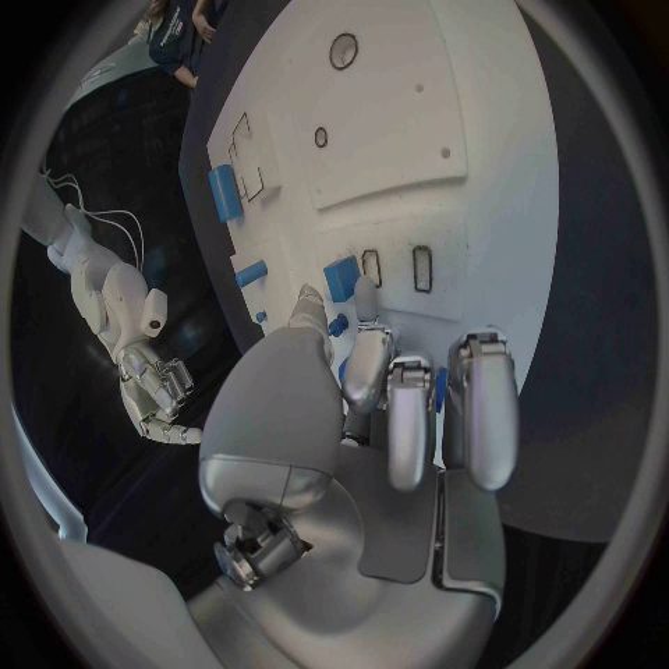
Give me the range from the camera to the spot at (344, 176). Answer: roughly 11.1 centimetres
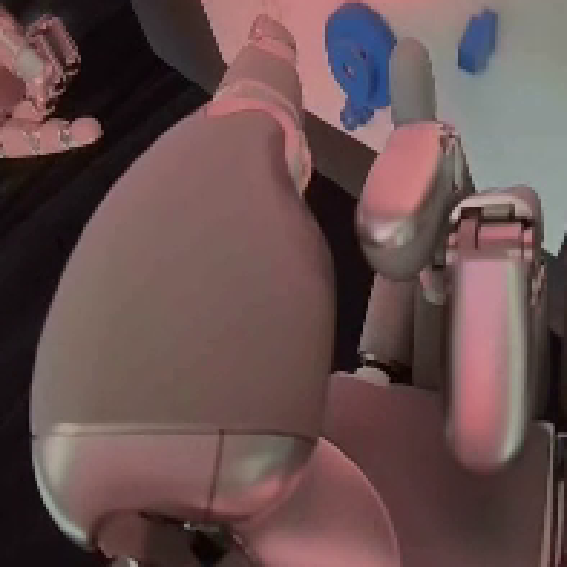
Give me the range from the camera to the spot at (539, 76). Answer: roughly 14.3 centimetres
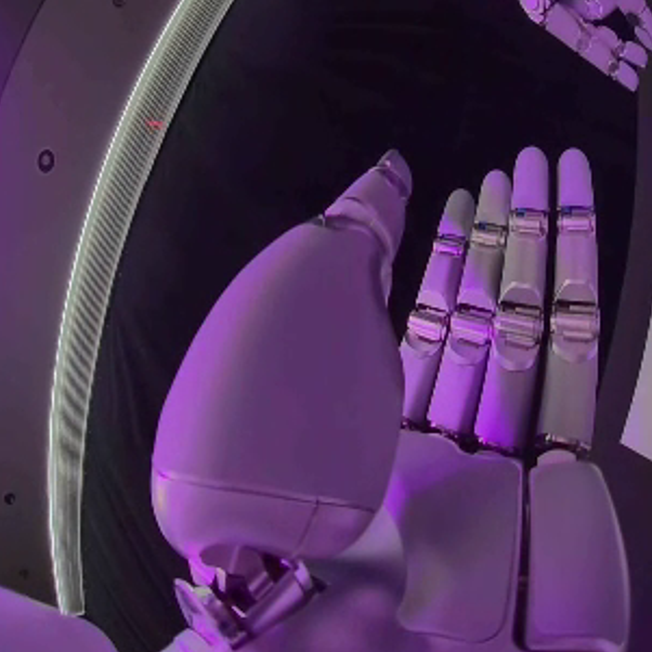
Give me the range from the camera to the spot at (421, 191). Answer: roughly 56.1 centimetres
